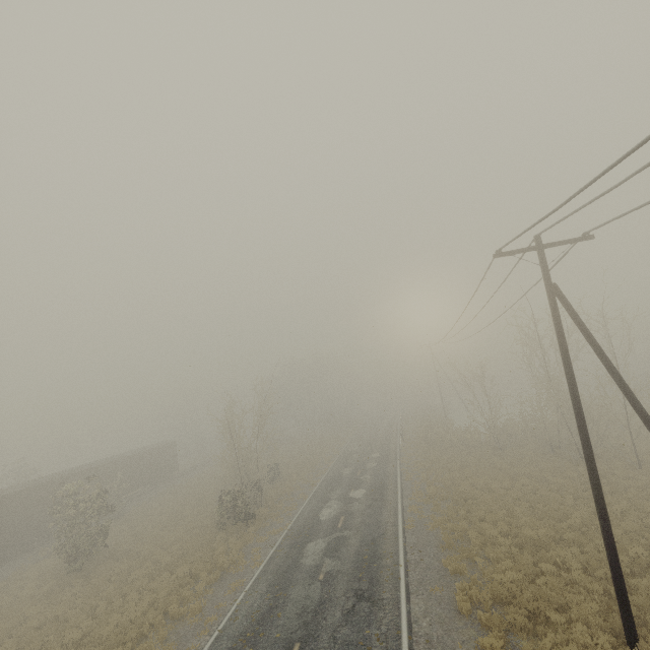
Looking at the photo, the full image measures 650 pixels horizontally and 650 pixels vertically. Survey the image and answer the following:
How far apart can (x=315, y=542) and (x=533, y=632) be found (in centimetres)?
1086

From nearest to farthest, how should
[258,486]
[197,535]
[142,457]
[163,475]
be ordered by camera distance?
[197,535] < [258,486] < [142,457] < [163,475]

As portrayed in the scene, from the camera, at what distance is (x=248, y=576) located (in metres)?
16.5

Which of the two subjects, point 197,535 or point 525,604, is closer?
point 525,604

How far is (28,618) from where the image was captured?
1628cm

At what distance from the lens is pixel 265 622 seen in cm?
1256

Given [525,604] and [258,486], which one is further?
[258,486]

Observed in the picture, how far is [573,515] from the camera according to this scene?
16.0m

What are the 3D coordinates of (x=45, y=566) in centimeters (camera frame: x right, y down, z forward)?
(-1928, 1662, 2239)

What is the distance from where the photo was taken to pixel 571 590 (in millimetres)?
11594

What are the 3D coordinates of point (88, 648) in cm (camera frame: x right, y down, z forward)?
(-971, 1330, 1336)

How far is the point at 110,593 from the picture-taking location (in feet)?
54.7

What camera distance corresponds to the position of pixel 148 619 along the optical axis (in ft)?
47.0

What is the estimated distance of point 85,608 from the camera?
51.8 ft

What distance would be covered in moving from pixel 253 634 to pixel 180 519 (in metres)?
18.6

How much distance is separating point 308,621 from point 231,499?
12.6 meters

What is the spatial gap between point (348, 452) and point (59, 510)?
27729 millimetres

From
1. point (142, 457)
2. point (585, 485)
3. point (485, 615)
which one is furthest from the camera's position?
point (142, 457)

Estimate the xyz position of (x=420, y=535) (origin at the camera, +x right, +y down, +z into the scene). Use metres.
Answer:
(5.12, 11.25, 17.34)

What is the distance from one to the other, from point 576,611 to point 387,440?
32.9 metres

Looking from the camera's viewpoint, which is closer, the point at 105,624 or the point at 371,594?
the point at 371,594
